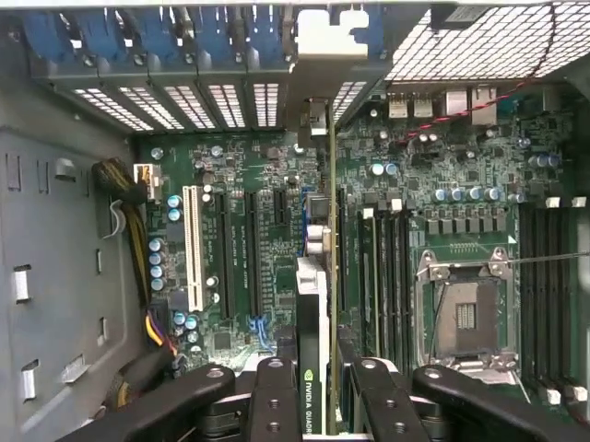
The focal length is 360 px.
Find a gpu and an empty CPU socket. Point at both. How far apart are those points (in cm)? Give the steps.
Gpu: pixel (313, 313), depth ≈ 13.5 cm
Empty CPU socket: pixel (466, 319), depth ≈ 27.3 cm
Gap in the image plane ≈ 12.9 cm
Depth gap = 27.3 − 13.5 = 13.8 cm
Total distance = √(gap in the image plane² + depth gap²) = √(12.9² + 13.8²) = 18.9 cm
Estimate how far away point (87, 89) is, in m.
0.162
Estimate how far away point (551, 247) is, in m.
0.275
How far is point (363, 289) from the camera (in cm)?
26.7
